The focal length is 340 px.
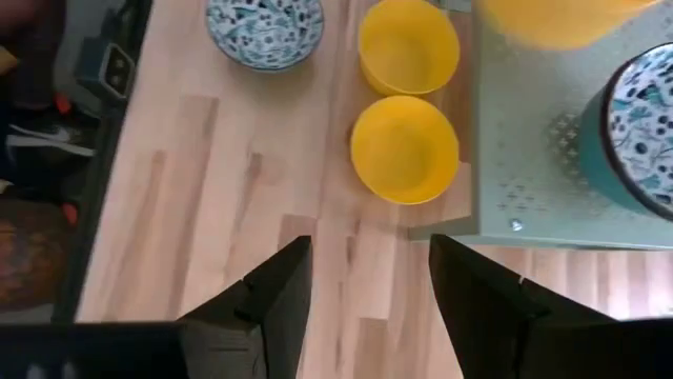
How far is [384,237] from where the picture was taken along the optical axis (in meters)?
0.39

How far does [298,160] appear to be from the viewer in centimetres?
39.2

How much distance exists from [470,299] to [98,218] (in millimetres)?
390

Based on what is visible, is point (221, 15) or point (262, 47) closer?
point (221, 15)

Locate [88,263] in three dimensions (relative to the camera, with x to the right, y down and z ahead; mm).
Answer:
(-257, 73, 342)

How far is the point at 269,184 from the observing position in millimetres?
382

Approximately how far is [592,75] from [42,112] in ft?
3.77

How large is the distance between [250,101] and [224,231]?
5.91 inches

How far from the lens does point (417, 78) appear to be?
0.42 m

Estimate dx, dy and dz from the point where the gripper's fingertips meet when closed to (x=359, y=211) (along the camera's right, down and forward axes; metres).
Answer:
(0.007, 0.005, 0.284)

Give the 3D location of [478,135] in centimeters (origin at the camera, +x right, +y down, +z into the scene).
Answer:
(10.4, -4.3, 26.3)

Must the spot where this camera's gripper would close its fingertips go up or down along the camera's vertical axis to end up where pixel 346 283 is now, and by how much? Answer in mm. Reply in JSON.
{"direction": "down", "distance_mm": 83}

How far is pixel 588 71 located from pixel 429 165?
17.5 centimetres

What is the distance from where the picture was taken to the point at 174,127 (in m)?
0.38

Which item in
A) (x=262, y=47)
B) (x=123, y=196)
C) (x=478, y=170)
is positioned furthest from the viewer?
(x=262, y=47)

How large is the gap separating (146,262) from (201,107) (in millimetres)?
176

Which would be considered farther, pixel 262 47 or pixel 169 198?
pixel 262 47

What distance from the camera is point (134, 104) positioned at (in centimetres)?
37.6

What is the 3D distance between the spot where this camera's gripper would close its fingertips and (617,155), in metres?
0.19

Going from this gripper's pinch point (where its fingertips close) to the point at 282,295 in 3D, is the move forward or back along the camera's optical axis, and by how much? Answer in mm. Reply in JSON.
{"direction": "back", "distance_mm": 38}

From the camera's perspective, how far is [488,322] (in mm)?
71

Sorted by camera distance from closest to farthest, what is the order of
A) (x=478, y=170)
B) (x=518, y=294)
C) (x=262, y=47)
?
1. (x=518, y=294)
2. (x=478, y=170)
3. (x=262, y=47)

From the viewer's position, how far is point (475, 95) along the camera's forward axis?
10.71 inches

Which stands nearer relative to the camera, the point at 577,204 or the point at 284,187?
the point at 577,204

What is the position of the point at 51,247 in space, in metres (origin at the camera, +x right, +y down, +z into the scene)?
(-0.416, 0.081, 0.481)

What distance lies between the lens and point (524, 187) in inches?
10.25

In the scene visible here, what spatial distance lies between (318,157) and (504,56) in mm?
212
